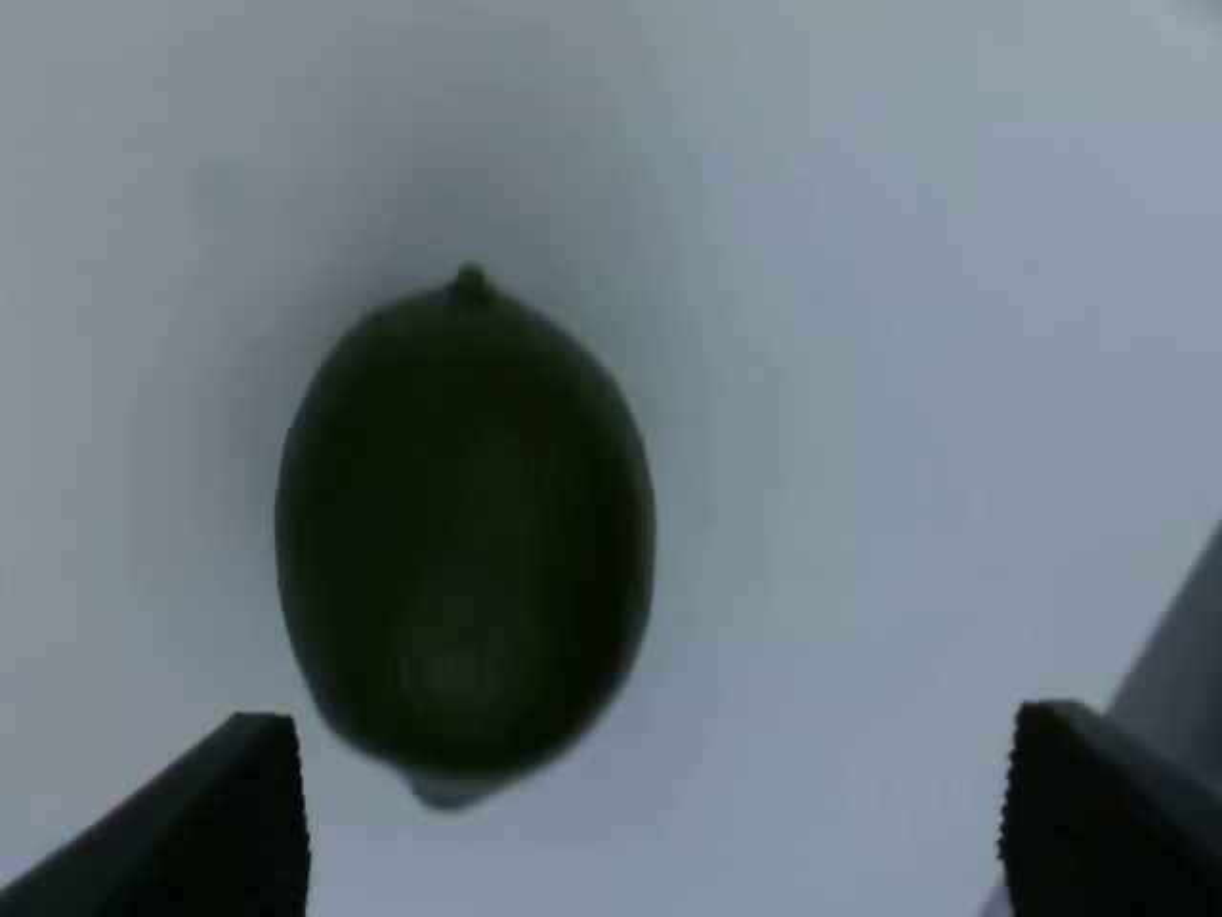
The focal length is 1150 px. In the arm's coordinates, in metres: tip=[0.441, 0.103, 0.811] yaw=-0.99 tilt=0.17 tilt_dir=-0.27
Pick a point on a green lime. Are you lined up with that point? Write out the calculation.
Green lime: at (463, 545)
Where the gripper would land: (607, 602)
Error right in the picture ≈ -0.019 m
Error up in the picture ≈ 0.010 m
Picture right, in the arm's axes = (cos(yaw), sin(yaw)) = (cos(-0.99), sin(-0.99)) = (0.549, -0.836)
Picture up, in the arm's axes = (-sin(yaw), cos(yaw)) = (0.836, 0.549)
Move = error right * picture right + error up * picture up = -0.019 * (0.549, -0.836) + 0.010 * (0.836, 0.549) = (-0.002, 0.021) m
Target = tip + move = (0.441, 0.103) + (-0.002, 0.021) = (0.439, 0.124) m
Distance to move = sqrt((-0.002)^2 + 0.021^2) = 0.021 m
Lined up (within 0.02 m)? 0.021 >= 0.02, so no
